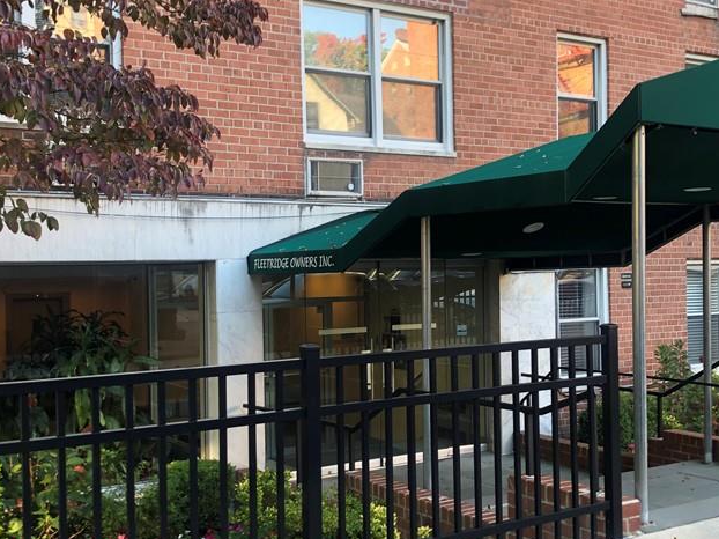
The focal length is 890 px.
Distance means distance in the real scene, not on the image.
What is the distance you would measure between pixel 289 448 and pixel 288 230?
2.38 metres

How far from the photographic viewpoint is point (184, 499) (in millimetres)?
6483

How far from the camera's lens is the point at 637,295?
18.2 ft

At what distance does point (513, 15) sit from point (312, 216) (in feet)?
11.6

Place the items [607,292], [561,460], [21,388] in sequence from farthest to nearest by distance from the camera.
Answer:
[607,292], [561,460], [21,388]

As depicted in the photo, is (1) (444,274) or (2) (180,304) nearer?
(2) (180,304)

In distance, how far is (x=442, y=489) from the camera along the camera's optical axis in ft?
23.7

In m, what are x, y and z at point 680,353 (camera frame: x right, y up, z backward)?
(4.11, -1.07, -11.26)

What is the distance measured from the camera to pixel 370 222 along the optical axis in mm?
7261

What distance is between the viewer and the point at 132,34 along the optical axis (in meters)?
7.99

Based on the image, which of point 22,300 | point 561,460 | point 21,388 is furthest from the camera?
point 561,460

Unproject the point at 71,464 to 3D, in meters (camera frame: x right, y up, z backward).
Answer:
(-2.21, -1.50, -6.98)

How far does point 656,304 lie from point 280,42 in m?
5.79

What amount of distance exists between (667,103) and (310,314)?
198 inches

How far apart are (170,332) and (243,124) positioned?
2.10m

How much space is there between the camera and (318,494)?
14.7ft

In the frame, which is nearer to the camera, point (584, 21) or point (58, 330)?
point (58, 330)

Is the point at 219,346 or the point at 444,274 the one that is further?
the point at 444,274

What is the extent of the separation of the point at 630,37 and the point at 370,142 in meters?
4.01

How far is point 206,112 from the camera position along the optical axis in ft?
27.5

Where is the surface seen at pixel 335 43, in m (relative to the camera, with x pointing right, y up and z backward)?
(-0.24, 2.34, -9.31)

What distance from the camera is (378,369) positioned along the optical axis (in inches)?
391

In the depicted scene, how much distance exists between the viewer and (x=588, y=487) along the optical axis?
19.4ft
